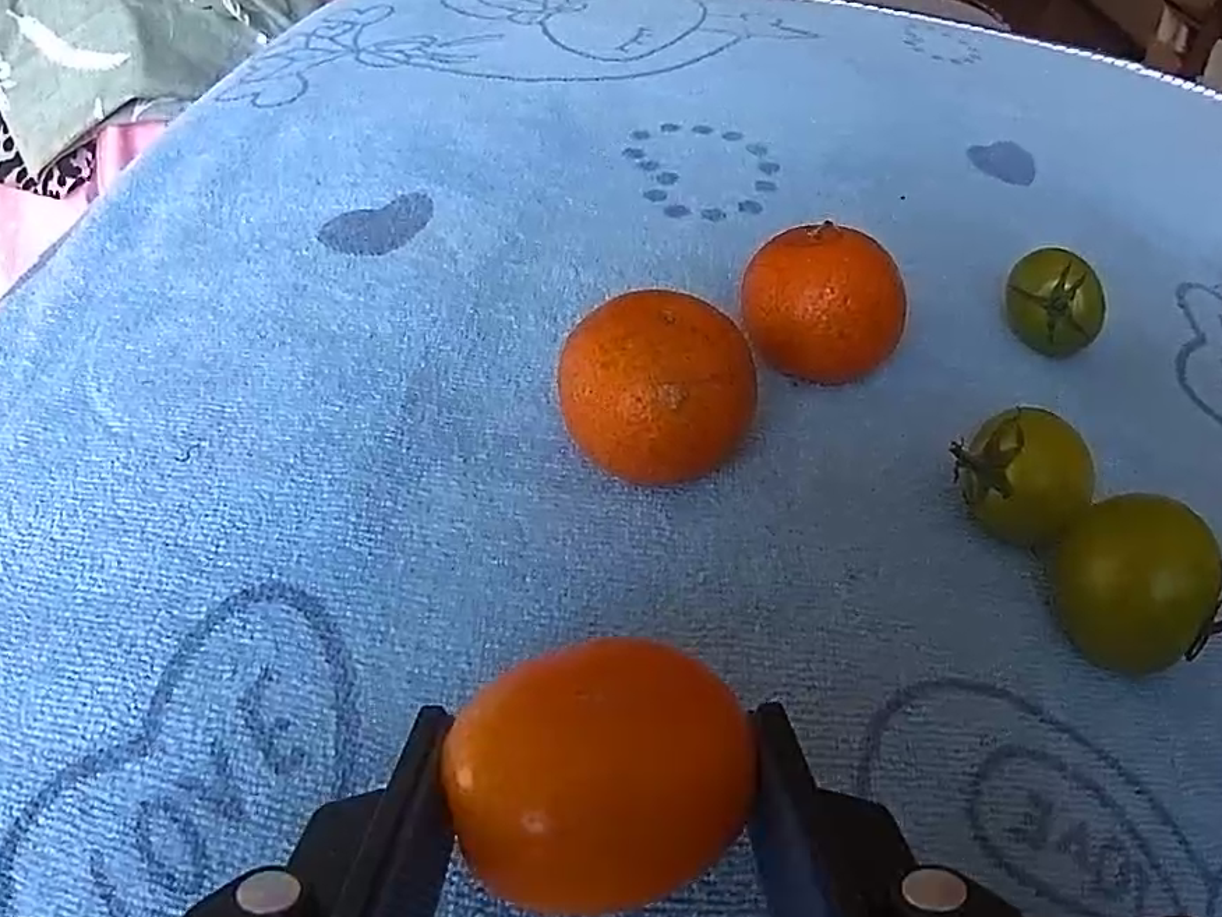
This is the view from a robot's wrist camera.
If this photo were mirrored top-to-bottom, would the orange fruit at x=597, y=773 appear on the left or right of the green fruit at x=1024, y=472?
Left
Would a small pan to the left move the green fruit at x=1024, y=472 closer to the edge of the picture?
Yes
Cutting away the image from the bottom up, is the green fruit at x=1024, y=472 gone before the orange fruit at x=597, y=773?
No
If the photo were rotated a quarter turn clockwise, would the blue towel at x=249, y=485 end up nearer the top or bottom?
Top
